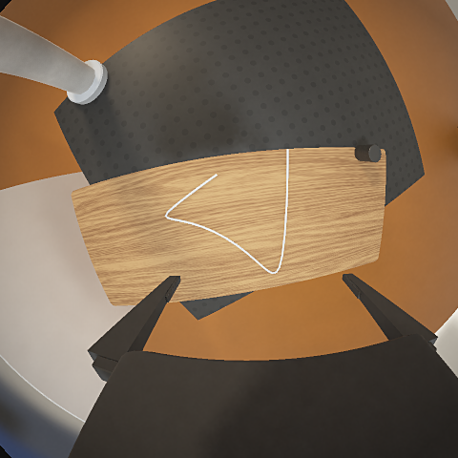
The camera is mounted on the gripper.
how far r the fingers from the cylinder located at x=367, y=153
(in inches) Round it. ~13 in
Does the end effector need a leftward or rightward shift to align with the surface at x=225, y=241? left
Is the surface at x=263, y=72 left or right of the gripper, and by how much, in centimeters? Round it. right: 2 cm
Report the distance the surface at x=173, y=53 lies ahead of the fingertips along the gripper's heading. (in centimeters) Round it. ~22 cm
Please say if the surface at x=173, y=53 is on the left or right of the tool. left
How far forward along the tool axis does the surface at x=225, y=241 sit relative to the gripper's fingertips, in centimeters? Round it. ~25 cm
